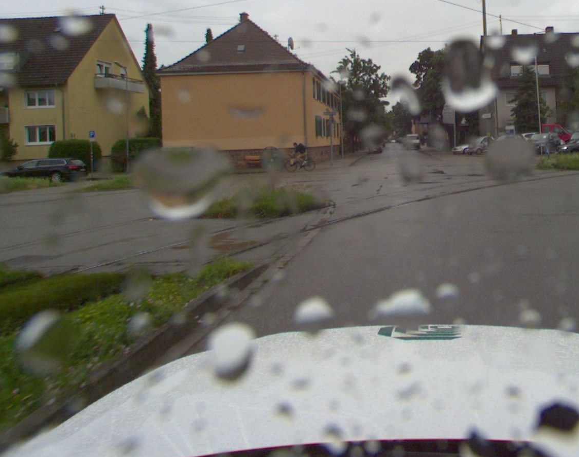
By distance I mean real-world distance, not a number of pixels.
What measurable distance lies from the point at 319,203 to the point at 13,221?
757 centimetres

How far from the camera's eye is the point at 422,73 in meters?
54.0

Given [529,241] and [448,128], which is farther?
[448,128]

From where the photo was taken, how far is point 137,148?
1432 inches

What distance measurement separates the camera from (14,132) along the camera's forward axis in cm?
4348

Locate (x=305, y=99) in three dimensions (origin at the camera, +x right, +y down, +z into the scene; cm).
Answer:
(120, -872, 3437)

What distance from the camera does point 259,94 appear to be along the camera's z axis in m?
35.0

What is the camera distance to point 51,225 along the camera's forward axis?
12.6 metres

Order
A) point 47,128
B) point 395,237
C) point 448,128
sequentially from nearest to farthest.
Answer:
point 395,237 → point 47,128 → point 448,128

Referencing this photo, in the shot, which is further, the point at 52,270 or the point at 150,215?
the point at 150,215

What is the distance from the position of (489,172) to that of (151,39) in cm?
6125

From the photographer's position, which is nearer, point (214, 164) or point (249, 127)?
point (214, 164)

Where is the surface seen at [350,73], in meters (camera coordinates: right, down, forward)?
(7.28, -18.26, 58.67)

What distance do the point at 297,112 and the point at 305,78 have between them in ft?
7.90

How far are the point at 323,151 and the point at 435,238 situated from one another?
34.0m

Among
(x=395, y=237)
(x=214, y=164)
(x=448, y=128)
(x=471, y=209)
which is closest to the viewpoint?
(x=395, y=237)

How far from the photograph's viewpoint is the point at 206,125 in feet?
118

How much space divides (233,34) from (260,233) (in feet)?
103

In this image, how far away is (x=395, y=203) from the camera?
11613 millimetres

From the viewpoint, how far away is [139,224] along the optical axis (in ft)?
35.9

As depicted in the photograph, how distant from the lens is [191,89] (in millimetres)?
35815

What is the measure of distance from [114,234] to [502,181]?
11508mm

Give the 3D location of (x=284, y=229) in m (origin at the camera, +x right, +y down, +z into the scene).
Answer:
(-0.02, 0.00, 9.23)
